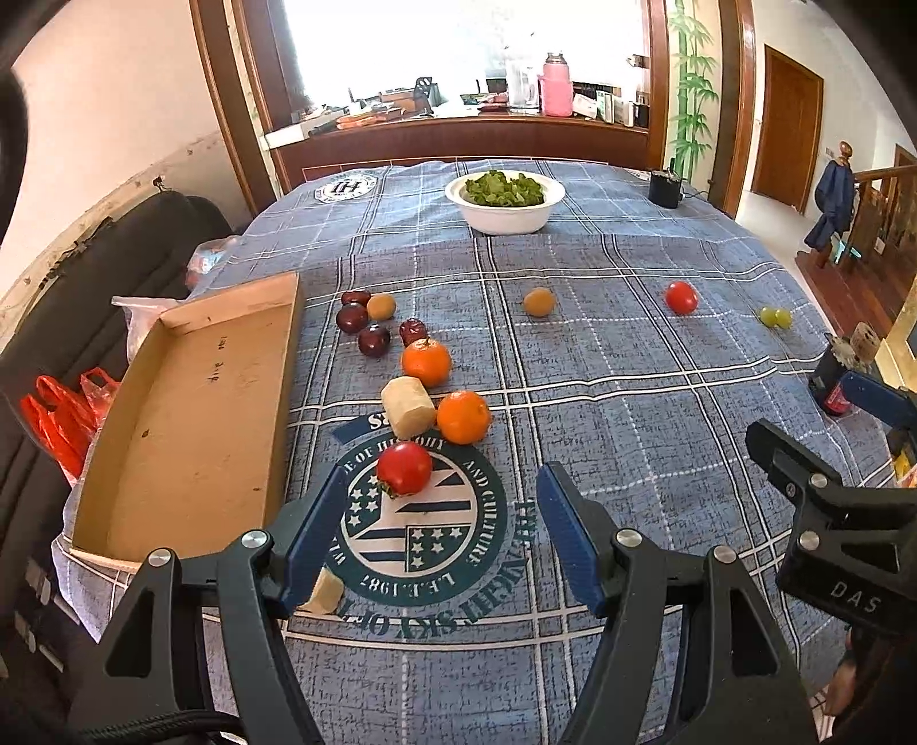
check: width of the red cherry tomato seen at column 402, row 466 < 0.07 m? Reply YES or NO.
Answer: YES
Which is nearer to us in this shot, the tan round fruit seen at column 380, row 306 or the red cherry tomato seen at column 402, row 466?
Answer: the red cherry tomato
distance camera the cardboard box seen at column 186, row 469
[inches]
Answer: about 8.8 in
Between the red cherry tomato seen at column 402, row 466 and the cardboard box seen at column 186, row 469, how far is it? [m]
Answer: about 0.188 m
